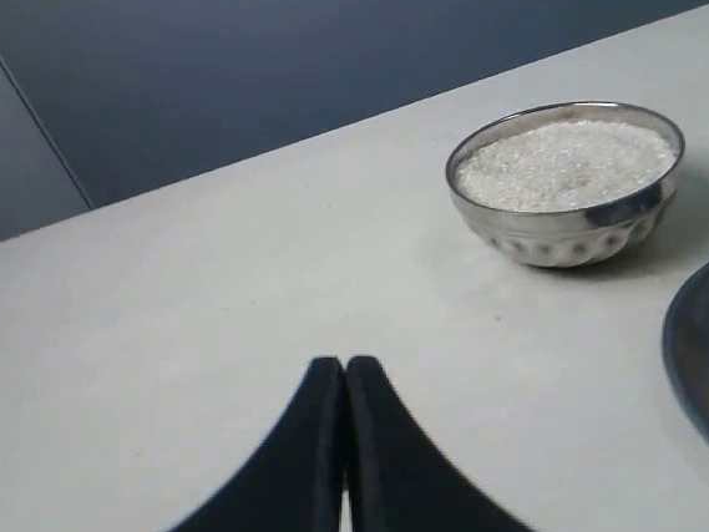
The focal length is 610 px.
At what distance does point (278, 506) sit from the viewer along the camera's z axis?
0.230 feet

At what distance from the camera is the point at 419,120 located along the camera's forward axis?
628 millimetres

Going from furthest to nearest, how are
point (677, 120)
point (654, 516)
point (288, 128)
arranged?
point (288, 128)
point (677, 120)
point (654, 516)

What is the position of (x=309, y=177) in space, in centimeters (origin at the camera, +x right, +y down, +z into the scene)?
(-4.4, -8.6, 59.3)

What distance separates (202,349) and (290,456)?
1.180 feet

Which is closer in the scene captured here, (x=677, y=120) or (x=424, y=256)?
(x=424, y=256)

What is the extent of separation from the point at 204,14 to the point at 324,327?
2.020ft

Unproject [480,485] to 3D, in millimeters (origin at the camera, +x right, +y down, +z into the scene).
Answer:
(58, 101, 292)

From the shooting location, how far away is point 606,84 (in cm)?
58.1

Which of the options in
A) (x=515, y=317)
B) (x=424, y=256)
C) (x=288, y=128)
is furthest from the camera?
(x=288, y=128)

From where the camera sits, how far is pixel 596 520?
0.871 feet

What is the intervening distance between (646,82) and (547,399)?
37.6 cm

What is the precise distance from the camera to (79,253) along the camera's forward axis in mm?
599

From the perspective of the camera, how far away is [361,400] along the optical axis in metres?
0.097

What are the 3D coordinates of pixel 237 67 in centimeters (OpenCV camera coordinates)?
(-17.2, -29.2, 89.0)

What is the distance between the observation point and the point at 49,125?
92.3 cm

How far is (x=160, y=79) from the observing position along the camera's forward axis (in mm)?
890

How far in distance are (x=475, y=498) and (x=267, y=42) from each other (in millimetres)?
886

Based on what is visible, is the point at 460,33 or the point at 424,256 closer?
the point at 424,256

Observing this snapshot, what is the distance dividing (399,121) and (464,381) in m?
0.367

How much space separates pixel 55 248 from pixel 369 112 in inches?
20.17

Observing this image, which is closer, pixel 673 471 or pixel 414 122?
pixel 673 471

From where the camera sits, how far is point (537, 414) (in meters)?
0.313
